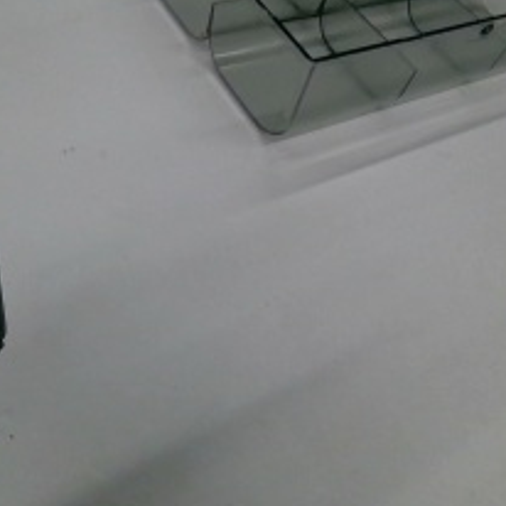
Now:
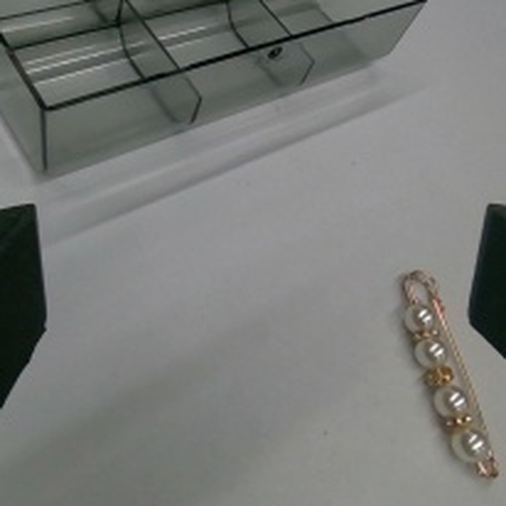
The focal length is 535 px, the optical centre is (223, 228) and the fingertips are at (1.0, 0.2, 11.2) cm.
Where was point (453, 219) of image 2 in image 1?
out of view
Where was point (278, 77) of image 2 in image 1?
[461, 66]
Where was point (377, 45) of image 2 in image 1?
out of view
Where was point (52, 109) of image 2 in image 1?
[320, 60]
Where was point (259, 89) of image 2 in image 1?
[447, 74]
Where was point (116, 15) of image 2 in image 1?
[319, 5]
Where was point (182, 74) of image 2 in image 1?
[413, 42]
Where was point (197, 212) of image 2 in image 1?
[407, 178]
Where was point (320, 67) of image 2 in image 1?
out of view
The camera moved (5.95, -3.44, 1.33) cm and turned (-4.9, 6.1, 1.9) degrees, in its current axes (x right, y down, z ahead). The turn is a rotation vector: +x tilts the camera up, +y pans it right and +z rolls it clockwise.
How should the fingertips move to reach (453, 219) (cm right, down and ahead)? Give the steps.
Same point in image 1: out of view, so can't triangulate
Depth by eye ≈ 23.7 cm
Right of the camera = (x - centre x) * depth / focal length = (453 - 223) * 23.7 / 535 = 10.2 cm
Down from the camera = (y - centre y) * depth / focal length = (219 - 228) * 23.7 / 535 = -0.4 cm
Offset = (right, down, depth) - fingertips = (10.2, -0.4, 23.7) - (1.0, 0.2, 11.2) = (9.2, -0.6, 12.5) cm
Would the fingertips close on that exact spot? no
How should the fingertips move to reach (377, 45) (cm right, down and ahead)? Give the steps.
Same point in image 1: out of view, so can't triangulate
Depth by eye ≈ 25.1 cm
Right of the camera = (x - centre x) * depth / focal length = (377 - 223) * 25.1 / 535 = 7.2 cm
Down from the camera = (y - centre y) * depth / focal length = (45 - 228) * 25.1 / 535 = -8.6 cm
Offset = (right, down, depth) - fingertips = (7.2, -8.6, 25.1) - (1.0, 0.2, 11.2) = (6.2, -8.8, 13.9) cm
Would the fingertips close on that exact spot? no
